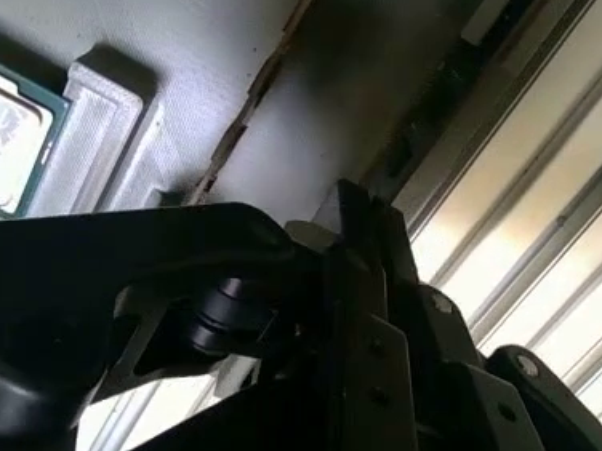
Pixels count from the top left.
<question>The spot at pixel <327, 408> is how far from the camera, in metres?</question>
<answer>The spot at pixel <327, 408> sits about 0.076 metres away.</answer>
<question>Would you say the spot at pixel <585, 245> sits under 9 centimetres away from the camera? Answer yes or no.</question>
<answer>No</answer>
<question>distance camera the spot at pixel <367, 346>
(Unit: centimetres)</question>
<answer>The camera is 8.9 centimetres from the spot at pixel <367, 346>.</answer>
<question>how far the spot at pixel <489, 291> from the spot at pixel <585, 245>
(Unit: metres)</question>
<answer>Looks like 0.030 metres.</answer>
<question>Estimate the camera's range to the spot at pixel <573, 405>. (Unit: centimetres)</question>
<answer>Looks like 10.5 centimetres.</answer>
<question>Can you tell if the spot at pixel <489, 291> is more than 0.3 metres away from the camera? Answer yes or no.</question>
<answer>No</answer>
